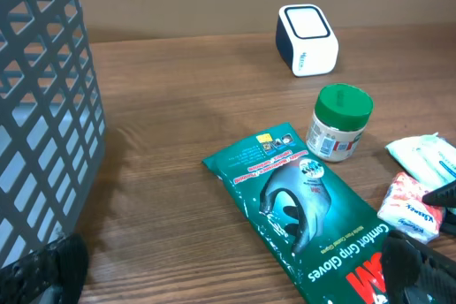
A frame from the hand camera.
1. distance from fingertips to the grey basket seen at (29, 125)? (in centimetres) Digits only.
18.2
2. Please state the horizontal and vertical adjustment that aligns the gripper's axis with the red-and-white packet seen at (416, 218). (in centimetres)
19.1 to the right, 13.0 down
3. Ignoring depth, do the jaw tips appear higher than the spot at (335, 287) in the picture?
yes
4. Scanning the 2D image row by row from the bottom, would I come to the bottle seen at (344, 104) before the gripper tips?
no
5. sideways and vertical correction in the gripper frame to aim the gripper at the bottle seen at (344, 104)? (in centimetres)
12.9 to the right, 3.5 down
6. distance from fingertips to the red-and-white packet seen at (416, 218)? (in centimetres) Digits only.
28.4
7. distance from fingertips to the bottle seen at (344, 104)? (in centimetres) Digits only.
29.2
